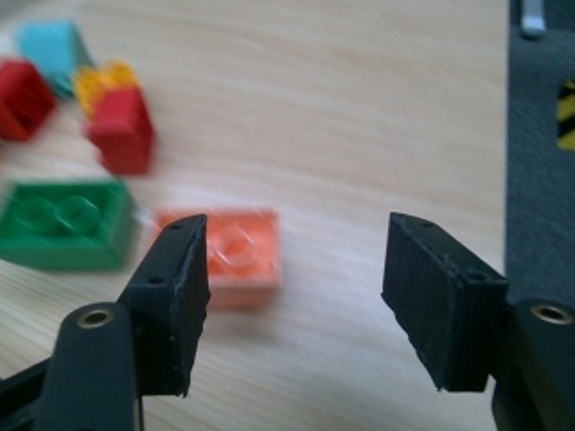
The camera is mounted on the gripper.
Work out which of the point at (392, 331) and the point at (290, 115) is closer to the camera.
the point at (392, 331)
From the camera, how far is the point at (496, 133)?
Looks like 208mm.
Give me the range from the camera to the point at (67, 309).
It's about 148mm away.
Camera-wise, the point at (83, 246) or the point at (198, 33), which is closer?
The point at (83, 246), I think.
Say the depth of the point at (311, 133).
Roughly 208mm.
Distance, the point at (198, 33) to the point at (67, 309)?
I get 207mm.
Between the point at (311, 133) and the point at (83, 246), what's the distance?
Estimated: 124mm.
